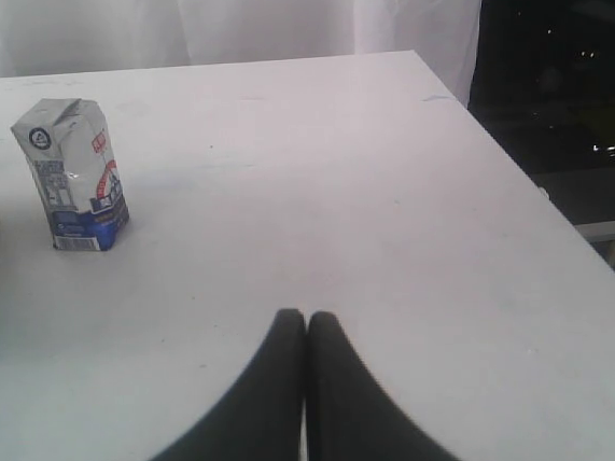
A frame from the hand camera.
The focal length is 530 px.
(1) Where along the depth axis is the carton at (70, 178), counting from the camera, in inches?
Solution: roughly 14.3 inches
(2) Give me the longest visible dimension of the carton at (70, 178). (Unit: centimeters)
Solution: roughly 11.3 centimeters
